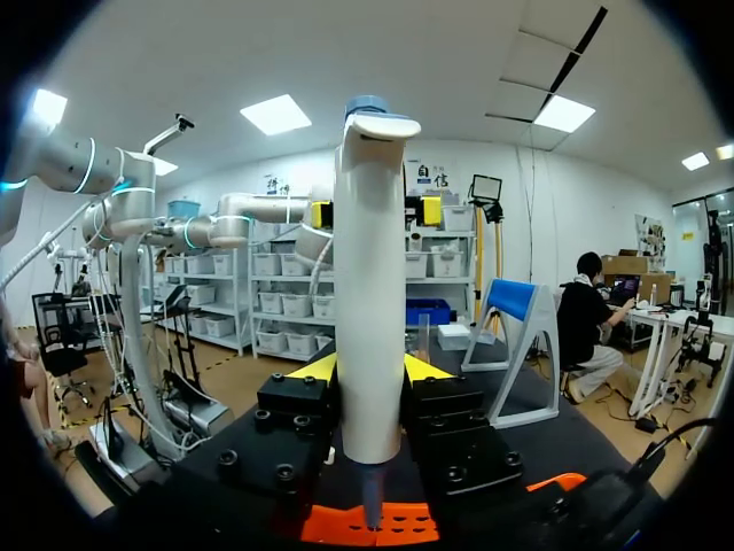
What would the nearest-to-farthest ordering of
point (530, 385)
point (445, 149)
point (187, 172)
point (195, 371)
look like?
point (530, 385) < point (195, 371) < point (445, 149) < point (187, 172)

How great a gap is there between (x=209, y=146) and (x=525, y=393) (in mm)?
3734

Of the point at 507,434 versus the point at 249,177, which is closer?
the point at 507,434

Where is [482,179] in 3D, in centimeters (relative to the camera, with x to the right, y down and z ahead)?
(92.5, -73.9, 178.2)

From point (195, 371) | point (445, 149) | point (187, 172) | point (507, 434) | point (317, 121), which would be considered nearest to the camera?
point (507, 434)

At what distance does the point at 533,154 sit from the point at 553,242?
118.3cm

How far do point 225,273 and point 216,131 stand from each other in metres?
1.743

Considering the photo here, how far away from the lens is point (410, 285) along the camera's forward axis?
2.690m

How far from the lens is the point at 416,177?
266.9 centimetres

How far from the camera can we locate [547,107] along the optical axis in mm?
1492

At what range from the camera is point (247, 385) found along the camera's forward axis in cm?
179.9

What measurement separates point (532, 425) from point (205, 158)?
4.141m

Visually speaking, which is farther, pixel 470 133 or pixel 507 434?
pixel 470 133

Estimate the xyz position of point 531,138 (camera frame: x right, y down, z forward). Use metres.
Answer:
(1.985, -1.609, 2.199)

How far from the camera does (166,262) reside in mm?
2907

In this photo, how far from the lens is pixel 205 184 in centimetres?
326.1

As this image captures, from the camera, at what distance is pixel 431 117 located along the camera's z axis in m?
2.170

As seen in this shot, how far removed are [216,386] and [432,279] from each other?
2219mm

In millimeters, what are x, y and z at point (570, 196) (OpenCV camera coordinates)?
(2647, -946, 2306)

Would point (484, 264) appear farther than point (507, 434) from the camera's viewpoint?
Yes

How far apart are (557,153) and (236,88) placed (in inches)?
153.18

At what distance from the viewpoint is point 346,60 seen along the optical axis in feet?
4.449

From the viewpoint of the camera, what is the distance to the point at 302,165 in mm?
2927
